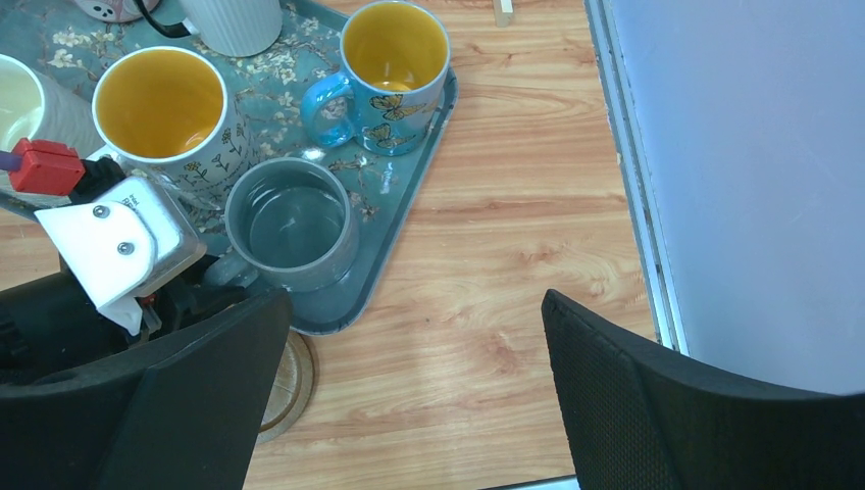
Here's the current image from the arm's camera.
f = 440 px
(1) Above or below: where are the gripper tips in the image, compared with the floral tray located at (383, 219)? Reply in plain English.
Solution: The gripper tips appear below the floral tray located at (383, 219) in the image.
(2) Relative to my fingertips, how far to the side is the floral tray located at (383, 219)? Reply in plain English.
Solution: The horizontal offset in the image from the tool tip to the floral tray located at (383, 219) is 3.8 centimetres left.
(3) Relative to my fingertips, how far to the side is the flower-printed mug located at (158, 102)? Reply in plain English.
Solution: The horizontal offset in the image from the tool tip to the flower-printed mug located at (158, 102) is 20.5 centimetres left.
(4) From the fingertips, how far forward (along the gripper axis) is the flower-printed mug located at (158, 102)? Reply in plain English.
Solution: The axial distance from the jaws to the flower-printed mug located at (158, 102) is 21.9 centimetres.
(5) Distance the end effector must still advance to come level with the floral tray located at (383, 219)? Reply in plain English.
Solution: The forward offset of the floral tray located at (383, 219) from the gripper's fingertips along the gripper's pointing direction is 20.7 centimetres.
